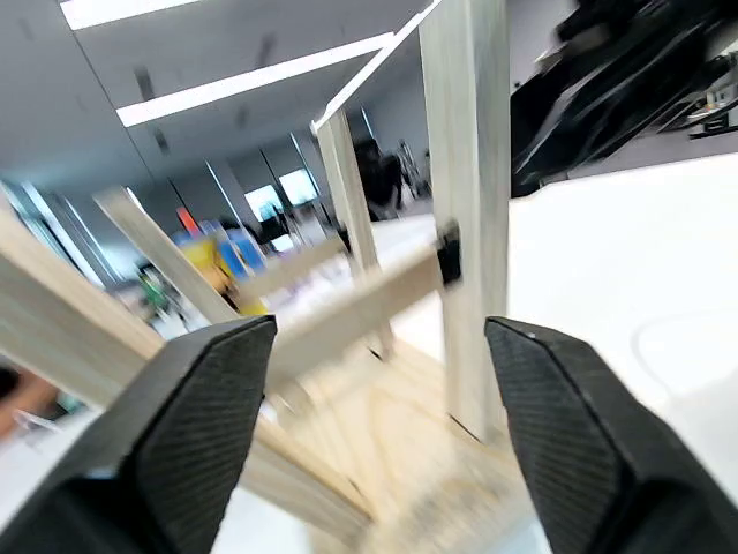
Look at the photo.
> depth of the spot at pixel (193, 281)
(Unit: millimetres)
268
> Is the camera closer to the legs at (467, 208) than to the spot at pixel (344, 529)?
yes
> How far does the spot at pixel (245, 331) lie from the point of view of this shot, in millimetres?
86
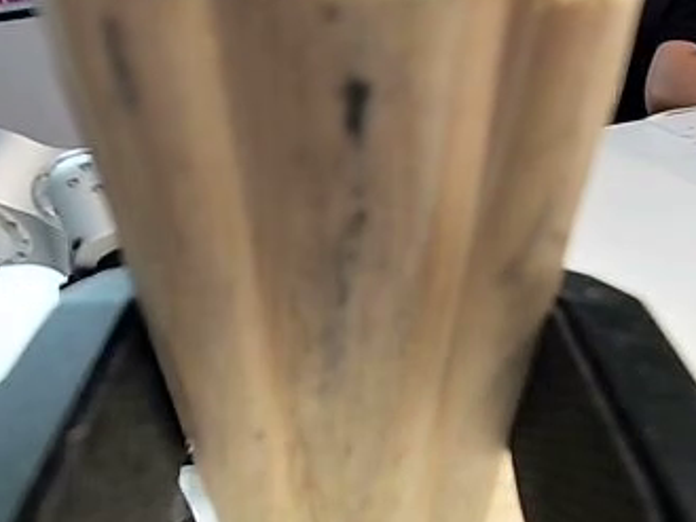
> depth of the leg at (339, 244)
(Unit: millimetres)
61
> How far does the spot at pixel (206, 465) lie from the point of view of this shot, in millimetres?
78
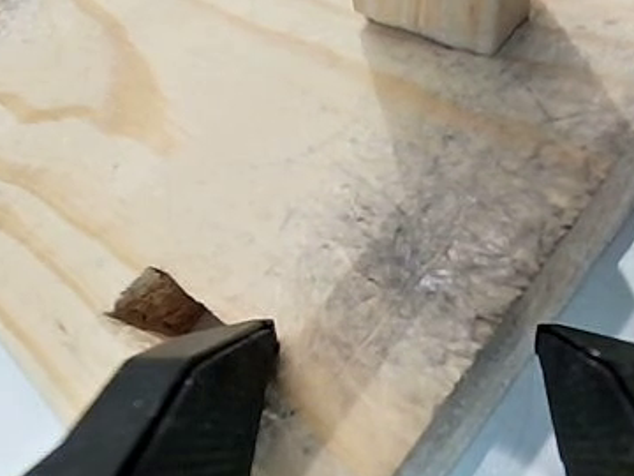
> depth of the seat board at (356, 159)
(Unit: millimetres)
114
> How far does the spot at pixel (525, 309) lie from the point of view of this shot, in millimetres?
91
